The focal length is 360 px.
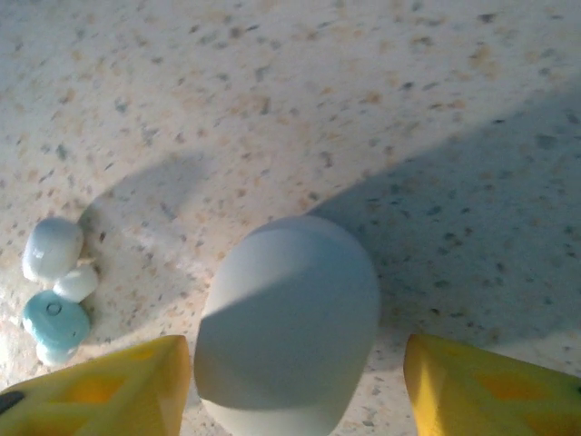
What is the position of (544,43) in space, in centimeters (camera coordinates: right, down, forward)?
(5.8, -4.1, 8.1)

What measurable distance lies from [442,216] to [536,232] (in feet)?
0.08

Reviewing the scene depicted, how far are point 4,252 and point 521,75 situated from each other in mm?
169

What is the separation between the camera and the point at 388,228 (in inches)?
3.79

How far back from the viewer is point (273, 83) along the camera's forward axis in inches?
3.74

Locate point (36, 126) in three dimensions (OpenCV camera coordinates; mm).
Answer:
(-82, -30, 113)

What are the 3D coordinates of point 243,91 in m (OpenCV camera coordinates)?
(-0.013, -0.036, 0.097)

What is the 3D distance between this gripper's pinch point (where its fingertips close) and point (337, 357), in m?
0.02

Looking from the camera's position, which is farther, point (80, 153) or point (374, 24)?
point (80, 153)

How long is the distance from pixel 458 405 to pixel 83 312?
0.374 ft

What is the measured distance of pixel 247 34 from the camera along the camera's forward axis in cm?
9.4

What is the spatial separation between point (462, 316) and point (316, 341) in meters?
0.05

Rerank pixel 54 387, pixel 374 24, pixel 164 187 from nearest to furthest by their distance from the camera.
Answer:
pixel 54 387 < pixel 374 24 < pixel 164 187

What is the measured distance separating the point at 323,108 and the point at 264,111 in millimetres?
16

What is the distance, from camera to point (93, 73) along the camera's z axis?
105 mm

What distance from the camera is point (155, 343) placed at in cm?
8.4

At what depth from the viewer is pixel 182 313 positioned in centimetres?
11.5

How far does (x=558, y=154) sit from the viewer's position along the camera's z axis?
85mm

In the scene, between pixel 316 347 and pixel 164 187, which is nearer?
pixel 316 347

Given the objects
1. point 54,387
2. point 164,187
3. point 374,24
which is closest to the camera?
point 54,387

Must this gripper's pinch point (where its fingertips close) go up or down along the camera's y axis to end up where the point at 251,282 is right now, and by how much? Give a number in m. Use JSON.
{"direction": "up", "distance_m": 0.022}

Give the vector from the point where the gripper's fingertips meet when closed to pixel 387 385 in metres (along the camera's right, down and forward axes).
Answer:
(0.027, 0.014, 0.012)

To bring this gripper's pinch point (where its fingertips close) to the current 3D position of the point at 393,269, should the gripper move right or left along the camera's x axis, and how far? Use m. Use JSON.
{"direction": "right", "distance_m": 0.027}

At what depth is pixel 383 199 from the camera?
0.10m

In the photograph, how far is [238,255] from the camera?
81 mm

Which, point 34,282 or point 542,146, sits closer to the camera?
point 542,146
